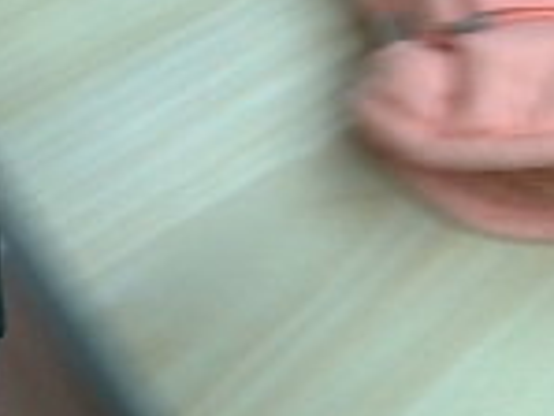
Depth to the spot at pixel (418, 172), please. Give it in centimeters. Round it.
24 cm.
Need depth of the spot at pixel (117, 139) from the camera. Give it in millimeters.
230 mm.
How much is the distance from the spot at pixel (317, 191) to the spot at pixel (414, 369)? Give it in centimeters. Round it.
6 cm.
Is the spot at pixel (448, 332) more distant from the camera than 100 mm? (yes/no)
Yes.
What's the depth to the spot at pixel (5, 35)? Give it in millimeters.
236 mm.
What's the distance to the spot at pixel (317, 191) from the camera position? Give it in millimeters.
238 mm.
